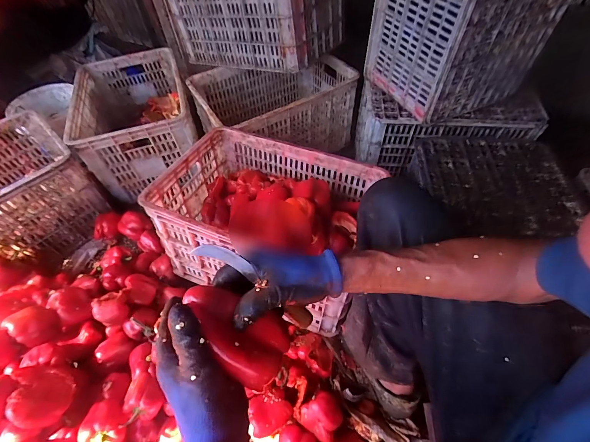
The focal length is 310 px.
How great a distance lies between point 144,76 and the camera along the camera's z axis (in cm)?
130.8

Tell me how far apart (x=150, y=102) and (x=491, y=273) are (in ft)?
4.549

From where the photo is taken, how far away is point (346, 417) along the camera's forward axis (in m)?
0.672

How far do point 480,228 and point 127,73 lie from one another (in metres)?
1.422

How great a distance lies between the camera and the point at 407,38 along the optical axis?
767mm

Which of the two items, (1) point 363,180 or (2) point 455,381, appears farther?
(1) point 363,180

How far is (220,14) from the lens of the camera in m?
0.985

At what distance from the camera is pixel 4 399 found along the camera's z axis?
0.559 meters

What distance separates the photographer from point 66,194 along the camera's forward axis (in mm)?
915

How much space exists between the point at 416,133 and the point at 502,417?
2.492 feet

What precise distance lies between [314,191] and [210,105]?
0.676 metres

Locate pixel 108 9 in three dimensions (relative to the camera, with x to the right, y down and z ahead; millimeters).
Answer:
(-1153, -1308, 1893)

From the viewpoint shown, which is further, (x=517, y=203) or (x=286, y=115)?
(x=286, y=115)

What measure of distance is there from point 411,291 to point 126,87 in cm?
146.8

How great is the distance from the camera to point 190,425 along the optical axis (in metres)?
0.275

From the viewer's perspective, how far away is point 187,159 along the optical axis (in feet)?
2.626

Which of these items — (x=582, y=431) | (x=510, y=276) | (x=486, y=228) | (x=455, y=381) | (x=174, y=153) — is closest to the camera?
(x=582, y=431)

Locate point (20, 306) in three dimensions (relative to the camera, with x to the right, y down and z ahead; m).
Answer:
(-0.695, 0.217, 0.776)

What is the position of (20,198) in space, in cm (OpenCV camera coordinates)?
(-75.3, -6.3, 83.8)

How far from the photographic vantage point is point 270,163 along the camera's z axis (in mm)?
909

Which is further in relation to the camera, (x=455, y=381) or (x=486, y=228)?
(x=486, y=228)

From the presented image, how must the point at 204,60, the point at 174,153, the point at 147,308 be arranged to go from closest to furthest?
1. the point at 147,308
2. the point at 174,153
3. the point at 204,60

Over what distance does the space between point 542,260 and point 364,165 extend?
0.485 meters
